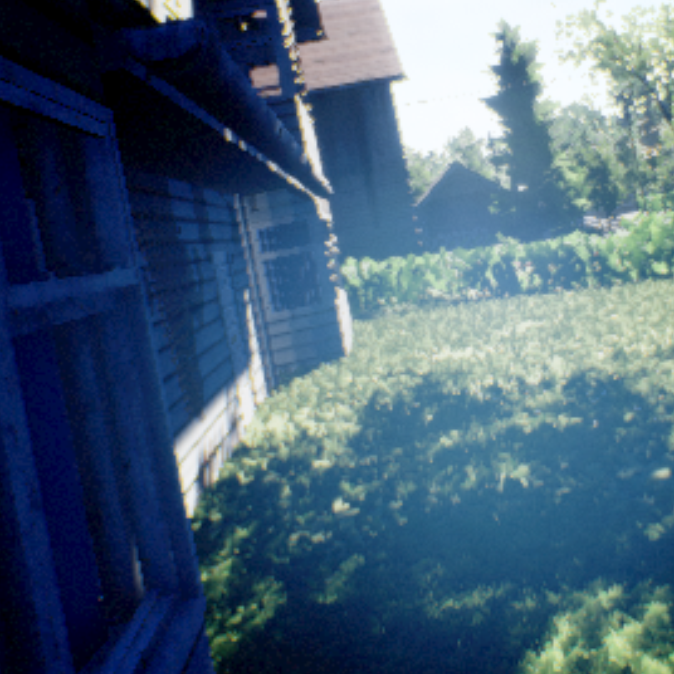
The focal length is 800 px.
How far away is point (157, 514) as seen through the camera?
8.89 ft

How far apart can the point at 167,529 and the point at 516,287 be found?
20438mm

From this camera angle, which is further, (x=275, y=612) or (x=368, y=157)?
(x=368, y=157)

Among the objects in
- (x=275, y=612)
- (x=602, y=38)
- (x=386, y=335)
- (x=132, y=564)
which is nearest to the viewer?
(x=132, y=564)

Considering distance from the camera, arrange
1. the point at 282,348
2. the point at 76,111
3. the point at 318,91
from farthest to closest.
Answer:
1. the point at 318,91
2. the point at 282,348
3. the point at 76,111

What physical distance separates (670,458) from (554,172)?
4271cm

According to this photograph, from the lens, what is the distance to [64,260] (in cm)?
259

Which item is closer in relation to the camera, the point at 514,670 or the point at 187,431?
the point at 514,670

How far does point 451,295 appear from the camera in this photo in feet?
73.4

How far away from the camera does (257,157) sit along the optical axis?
6.20 metres

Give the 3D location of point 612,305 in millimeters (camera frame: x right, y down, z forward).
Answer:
(6121, -677, 17263)

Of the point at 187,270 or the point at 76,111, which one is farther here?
the point at 187,270

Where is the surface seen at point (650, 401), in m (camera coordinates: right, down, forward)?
(3.19, 0.66, 7.98)

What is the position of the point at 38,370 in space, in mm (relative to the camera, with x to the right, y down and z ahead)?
(-776, 65, 2429)

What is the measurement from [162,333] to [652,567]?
14.9 feet

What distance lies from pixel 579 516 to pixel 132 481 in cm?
351

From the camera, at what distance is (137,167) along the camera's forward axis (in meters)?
7.39

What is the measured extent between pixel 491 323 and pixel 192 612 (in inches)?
557

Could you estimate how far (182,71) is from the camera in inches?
118

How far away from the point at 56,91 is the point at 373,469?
18.2ft

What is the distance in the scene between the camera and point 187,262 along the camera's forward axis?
28.8ft

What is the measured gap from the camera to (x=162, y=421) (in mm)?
2723

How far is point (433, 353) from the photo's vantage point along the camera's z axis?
42.8 ft
